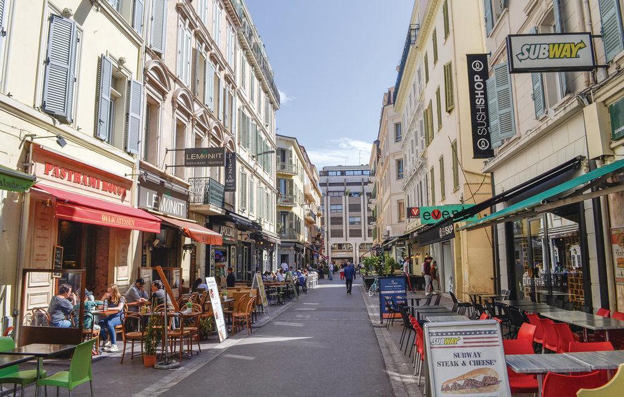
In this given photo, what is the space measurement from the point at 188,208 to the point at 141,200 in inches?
143

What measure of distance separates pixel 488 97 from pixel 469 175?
4.27 metres

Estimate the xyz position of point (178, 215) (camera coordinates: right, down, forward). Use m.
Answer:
(-4.45, 0.57, 15.48)

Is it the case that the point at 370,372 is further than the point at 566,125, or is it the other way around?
the point at 566,125

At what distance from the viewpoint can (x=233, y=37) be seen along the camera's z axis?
23594mm

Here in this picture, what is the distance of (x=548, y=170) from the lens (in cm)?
998

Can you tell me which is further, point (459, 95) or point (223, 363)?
point (459, 95)

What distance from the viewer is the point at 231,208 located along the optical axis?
22.0m

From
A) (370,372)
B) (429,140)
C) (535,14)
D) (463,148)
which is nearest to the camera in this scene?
(370,372)

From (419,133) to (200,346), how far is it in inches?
797

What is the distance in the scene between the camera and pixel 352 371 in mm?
7410

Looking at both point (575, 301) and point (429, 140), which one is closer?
point (575, 301)

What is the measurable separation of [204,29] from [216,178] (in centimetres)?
611

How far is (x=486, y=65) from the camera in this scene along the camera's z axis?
1334 cm

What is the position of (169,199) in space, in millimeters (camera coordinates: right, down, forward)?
(-4584, 30, 14906)

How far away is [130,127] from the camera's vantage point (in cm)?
1247

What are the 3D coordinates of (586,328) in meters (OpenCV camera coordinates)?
(3.66, 1.73, 6.18)

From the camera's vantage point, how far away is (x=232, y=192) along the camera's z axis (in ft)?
73.5

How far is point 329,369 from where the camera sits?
24.5 ft

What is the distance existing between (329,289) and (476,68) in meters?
18.4

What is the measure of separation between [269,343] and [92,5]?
864cm

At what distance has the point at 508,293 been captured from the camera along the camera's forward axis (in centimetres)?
1209

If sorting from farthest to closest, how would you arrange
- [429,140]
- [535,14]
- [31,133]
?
[429,140]
[535,14]
[31,133]
